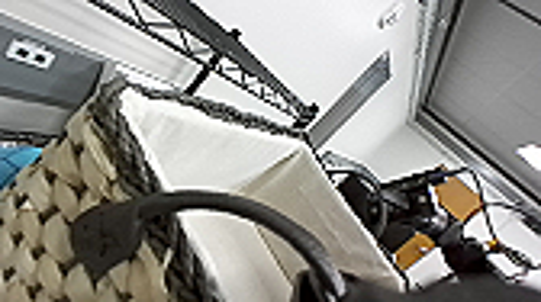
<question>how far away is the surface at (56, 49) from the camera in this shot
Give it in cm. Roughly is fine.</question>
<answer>I'd estimate 55 centimeters.</answer>
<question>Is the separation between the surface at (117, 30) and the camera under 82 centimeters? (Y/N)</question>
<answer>Y.</answer>
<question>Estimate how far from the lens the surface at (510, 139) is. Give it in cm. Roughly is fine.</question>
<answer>It's roughly 281 centimeters from the lens.</answer>
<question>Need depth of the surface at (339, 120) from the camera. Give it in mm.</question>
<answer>Maybe 2098 millimeters.</answer>
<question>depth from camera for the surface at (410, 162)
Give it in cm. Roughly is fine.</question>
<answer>Somewhere near 373 centimeters.</answer>
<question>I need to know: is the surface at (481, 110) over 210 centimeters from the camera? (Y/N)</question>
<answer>Y.</answer>
